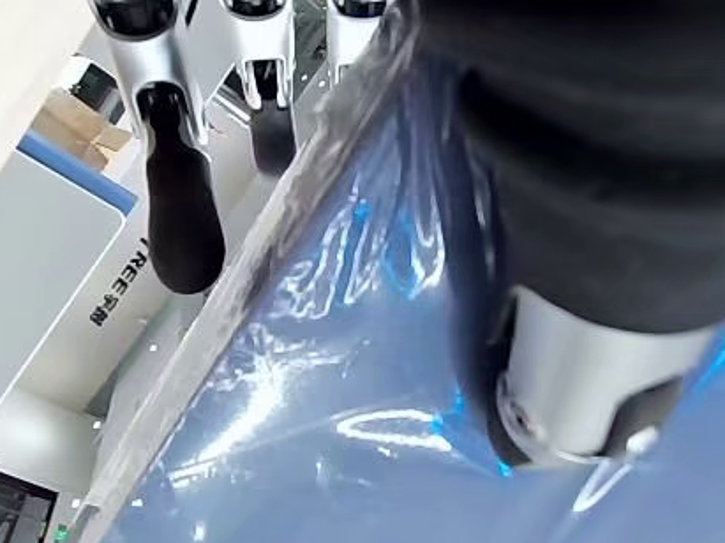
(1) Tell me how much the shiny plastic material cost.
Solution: The photo can't show what the plastic cost.
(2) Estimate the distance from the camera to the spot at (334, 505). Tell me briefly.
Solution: Around 0.109m.
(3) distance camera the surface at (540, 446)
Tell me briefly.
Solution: Its depth is about 0.090m.
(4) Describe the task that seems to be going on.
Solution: A robotic hand seems to be grasping or handling a shiny, see-through plastic bag or wrapping.
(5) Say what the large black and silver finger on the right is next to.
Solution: Shiny, bluish plastic.
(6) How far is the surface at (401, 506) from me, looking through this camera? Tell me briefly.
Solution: Depth: 0.111m.
